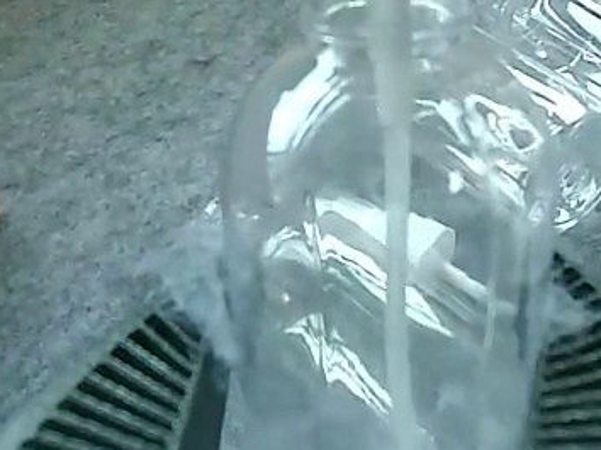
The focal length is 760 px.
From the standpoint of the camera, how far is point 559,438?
91mm

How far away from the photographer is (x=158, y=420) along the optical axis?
3.93 inches

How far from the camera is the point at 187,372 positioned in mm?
109

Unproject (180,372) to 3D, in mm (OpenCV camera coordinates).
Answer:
(-17, 20, 108)

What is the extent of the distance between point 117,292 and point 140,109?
0.082 m

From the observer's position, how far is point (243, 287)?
0.120m

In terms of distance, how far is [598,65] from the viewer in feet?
0.860

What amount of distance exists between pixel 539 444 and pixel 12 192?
0.224 metres

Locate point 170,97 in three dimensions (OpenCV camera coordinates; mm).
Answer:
(-50, -49, 289)

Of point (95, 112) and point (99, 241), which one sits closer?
point (99, 241)

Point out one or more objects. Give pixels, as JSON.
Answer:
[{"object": "clear bottle", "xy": [379, 243]}]

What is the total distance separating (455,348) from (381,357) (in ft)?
0.036

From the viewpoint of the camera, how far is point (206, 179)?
26.0 centimetres

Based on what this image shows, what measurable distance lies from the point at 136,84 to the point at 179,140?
4.0 centimetres

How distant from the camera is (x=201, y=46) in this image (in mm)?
305

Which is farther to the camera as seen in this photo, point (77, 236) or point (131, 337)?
point (77, 236)

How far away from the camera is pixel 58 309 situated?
0.237m

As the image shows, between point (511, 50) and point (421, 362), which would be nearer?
point (421, 362)
